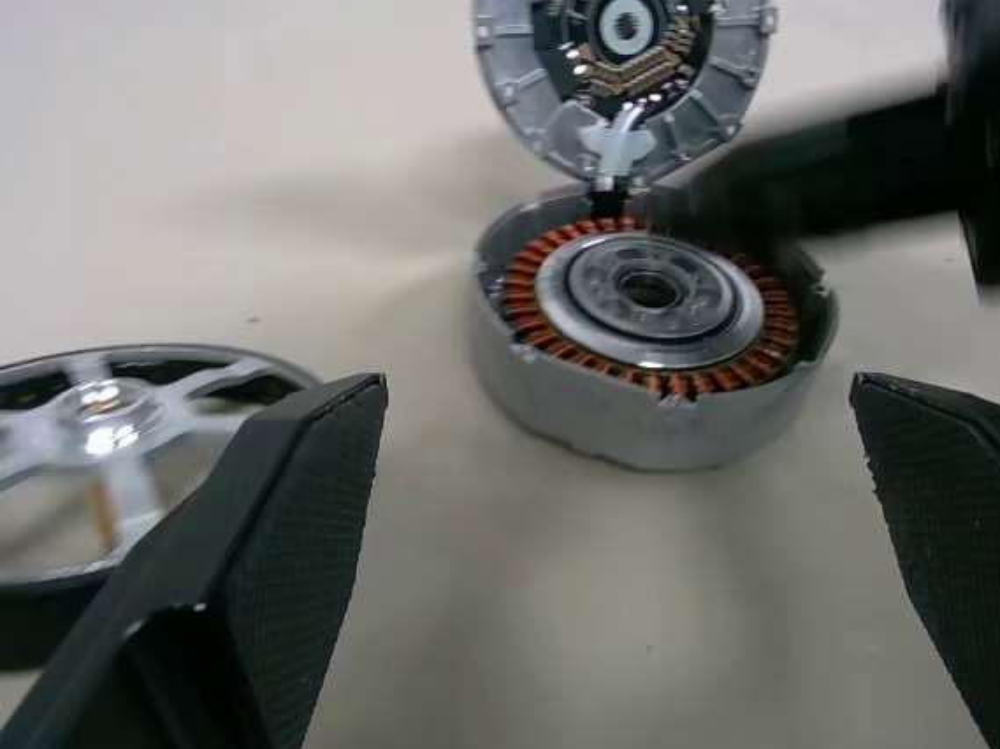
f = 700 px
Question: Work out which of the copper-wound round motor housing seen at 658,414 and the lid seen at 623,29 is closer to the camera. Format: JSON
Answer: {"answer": "copper-wound round motor housing"}

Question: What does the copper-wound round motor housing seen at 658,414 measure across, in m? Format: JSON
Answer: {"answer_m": 0.089}

